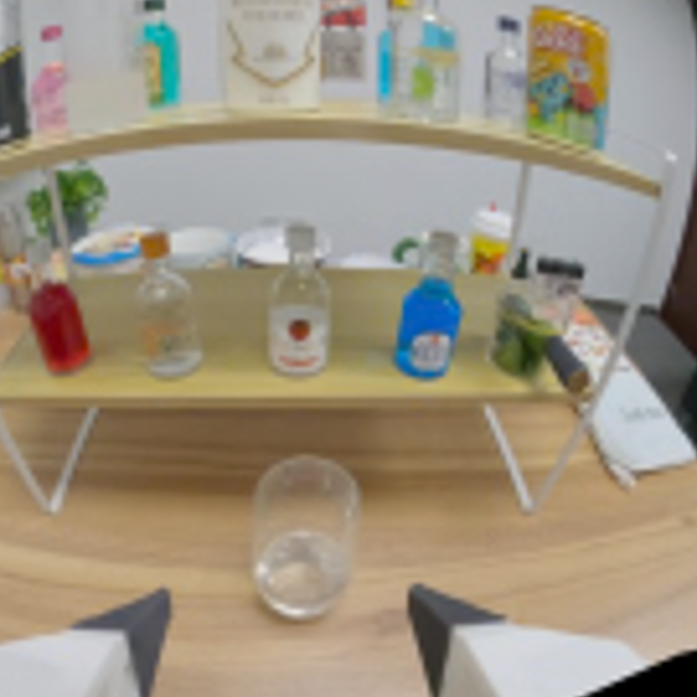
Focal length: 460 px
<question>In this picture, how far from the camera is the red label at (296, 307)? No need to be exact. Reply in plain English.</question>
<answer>Seen from the camera, the red label at (296, 307) lies at a depth of 27cm.</answer>
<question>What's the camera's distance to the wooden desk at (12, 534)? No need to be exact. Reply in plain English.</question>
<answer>The distance between the lens and the wooden desk at (12, 534) is 32cm.</answer>
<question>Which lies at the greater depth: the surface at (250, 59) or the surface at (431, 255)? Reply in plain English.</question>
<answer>For the surface at (250, 59) versus the surface at (431, 255), the deeper object is the surface at (431, 255).</answer>
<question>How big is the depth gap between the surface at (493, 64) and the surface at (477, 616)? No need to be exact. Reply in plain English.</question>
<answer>The surface at (493, 64) is more remote from the camera than the surface at (477, 616) by 19cm.</answer>
